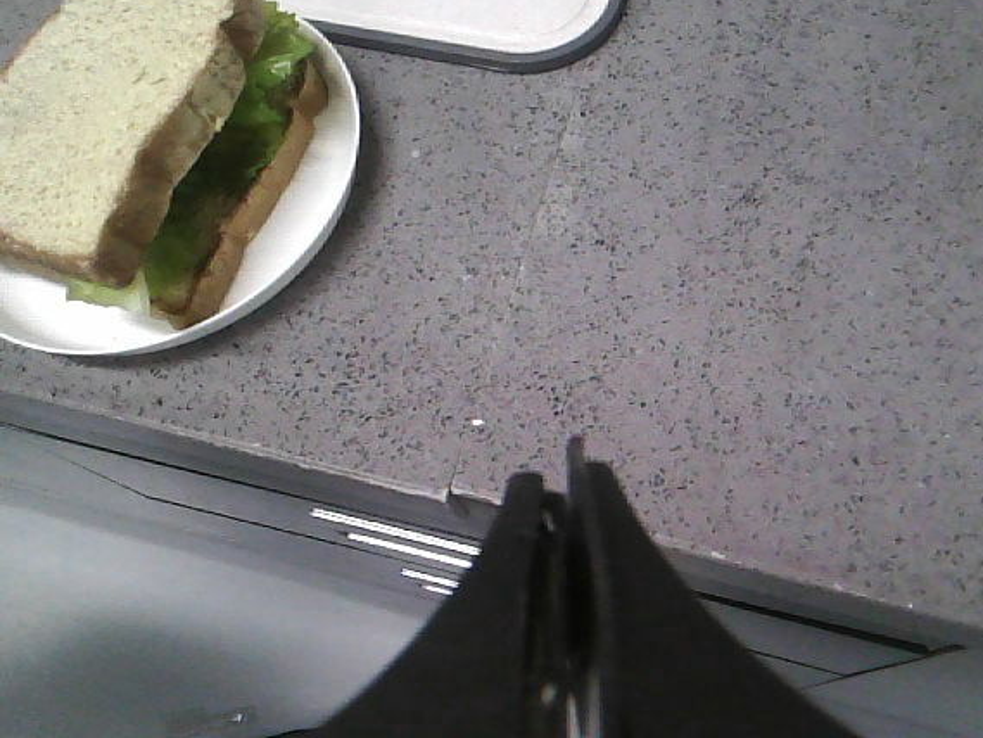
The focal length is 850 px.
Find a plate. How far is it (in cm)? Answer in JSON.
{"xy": [44, 322], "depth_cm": 34.1}
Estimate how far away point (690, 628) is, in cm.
7.5
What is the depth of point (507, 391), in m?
0.32
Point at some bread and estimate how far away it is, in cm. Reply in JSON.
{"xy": [128, 80], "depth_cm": 31.7}
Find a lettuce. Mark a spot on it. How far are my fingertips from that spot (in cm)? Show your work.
Where the fingertips would meet: pixel (569, 536), depth ~ 11.7 cm
Lettuce: pixel (228, 166), depth ~ 34.7 cm
Forward = object depth - fingertip depth = 34.7 - 11.7 = 23.0 cm
Right of the fingertips ~ -13.2 cm
Down from the fingertips ~ -8.7 cm
Distance = sqrt(forward**2 + right**2 + down**2) = sqrt(23.0**2 + (-13.2)**2 + (-8.7)**2) = 27.9 cm
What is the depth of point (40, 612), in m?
1.21
